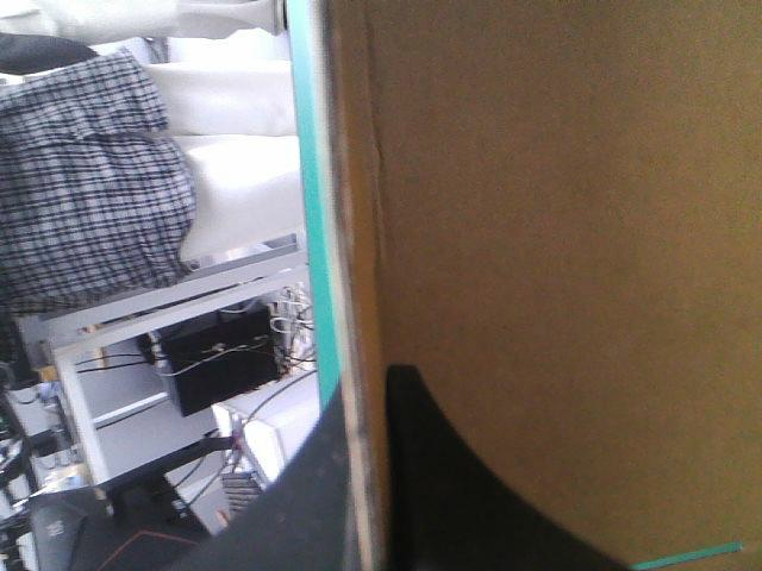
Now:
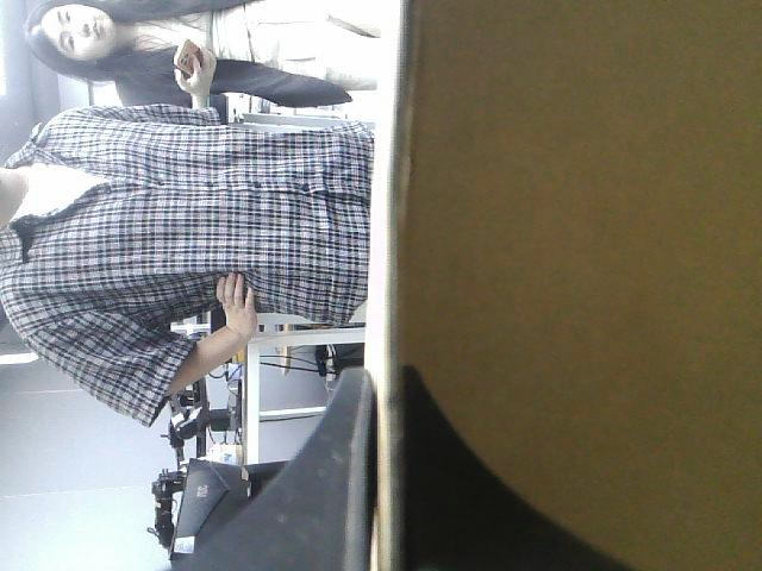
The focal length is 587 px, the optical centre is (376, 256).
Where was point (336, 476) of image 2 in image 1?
on the gripper
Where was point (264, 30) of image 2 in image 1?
out of view
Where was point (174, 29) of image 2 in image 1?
out of view
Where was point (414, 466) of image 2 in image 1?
on the gripper
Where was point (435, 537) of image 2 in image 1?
on the gripper
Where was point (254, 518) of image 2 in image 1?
on the gripper
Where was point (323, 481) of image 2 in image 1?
on the gripper
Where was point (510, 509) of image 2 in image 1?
on the gripper
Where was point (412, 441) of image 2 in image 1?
on the gripper
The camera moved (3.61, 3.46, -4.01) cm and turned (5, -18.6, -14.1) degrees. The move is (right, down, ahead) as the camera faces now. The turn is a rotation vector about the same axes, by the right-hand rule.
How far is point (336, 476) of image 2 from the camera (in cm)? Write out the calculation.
In image 1: it moves with the camera, so can't triangulate
Depth ≈ 7.8 cm
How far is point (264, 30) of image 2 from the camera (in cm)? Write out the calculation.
In image 1: out of view, so can't triangulate
Depth ≈ 174.7 cm
